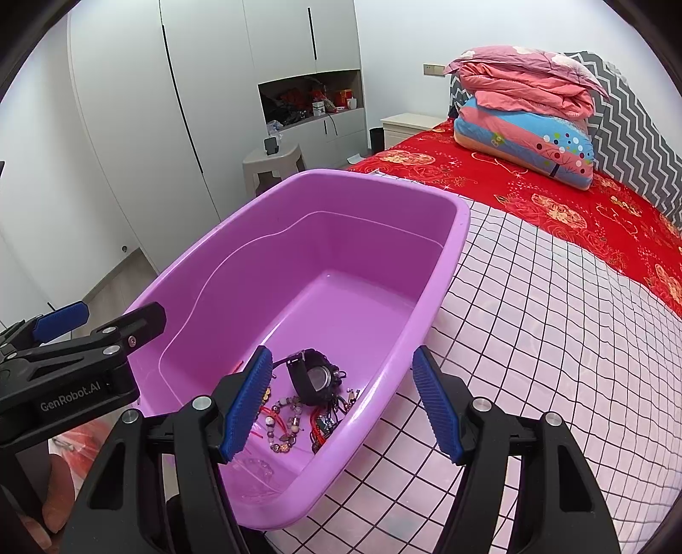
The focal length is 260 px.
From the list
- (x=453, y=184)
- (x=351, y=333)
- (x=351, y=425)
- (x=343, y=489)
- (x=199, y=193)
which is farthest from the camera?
(x=199, y=193)

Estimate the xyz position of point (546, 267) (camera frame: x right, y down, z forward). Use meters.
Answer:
(0.433, -0.050, 0.433)

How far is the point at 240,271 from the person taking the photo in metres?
0.322

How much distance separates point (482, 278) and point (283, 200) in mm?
361

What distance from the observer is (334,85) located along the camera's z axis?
1.844m

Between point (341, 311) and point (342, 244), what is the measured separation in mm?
106

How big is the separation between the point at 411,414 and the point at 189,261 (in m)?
0.317

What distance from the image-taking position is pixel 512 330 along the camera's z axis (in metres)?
0.351

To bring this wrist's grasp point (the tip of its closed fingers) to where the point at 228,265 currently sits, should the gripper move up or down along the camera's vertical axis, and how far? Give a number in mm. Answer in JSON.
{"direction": "up", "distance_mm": 68}

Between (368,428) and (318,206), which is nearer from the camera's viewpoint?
(368,428)

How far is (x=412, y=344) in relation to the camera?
155 mm

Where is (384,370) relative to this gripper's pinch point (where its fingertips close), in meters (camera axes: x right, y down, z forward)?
(0.023, 0.009, 0.016)

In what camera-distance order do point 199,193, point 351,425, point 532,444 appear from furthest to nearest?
point 199,193 > point 351,425 > point 532,444

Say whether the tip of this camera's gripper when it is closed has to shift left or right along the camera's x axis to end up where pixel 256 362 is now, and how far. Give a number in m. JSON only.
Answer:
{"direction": "left", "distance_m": 0.038}

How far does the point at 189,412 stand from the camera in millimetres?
71

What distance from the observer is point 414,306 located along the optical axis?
1.294 ft

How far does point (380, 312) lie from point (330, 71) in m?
1.995

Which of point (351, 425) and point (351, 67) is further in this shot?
point (351, 67)

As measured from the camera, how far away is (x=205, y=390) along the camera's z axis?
0.308 m

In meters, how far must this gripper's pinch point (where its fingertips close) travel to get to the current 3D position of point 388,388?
0.032

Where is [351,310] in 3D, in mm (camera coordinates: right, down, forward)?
(14, 30, 409)

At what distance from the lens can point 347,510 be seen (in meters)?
0.221

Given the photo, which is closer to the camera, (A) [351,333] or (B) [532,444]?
(B) [532,444]

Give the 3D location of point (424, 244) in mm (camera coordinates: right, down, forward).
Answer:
(106, -61, 327)

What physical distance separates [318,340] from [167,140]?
137.4 centimetres

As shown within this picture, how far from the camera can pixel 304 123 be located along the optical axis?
1605 mm

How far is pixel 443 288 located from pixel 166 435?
0.609ft
